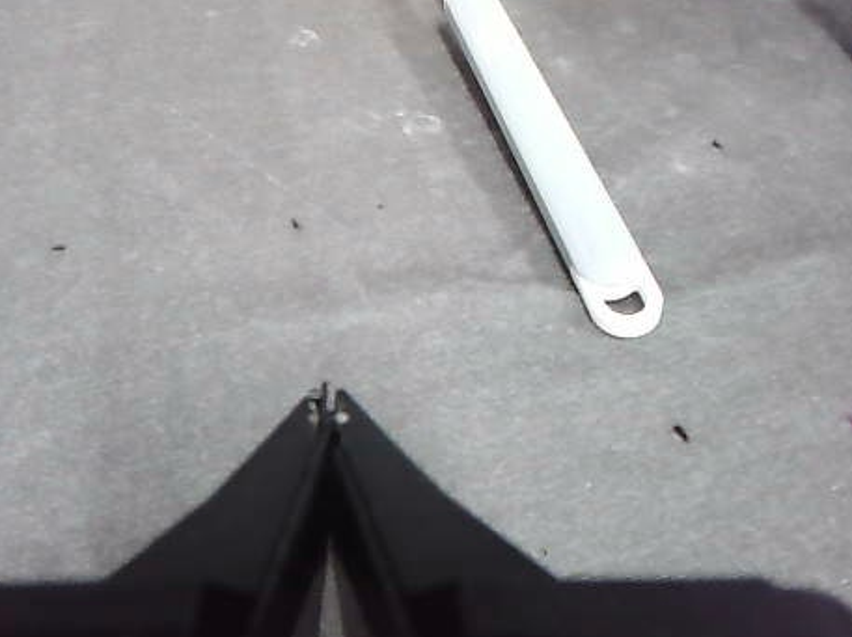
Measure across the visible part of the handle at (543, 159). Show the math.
Physical size ≈ 1.9 cm
Edges: (523, 170), (578, 143)
Size in the image = sqrt((578 - 523)^2 + (170 - 143)^2) = 61 px
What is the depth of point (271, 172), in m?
0.285
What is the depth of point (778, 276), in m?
0.246
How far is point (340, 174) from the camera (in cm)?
28.4
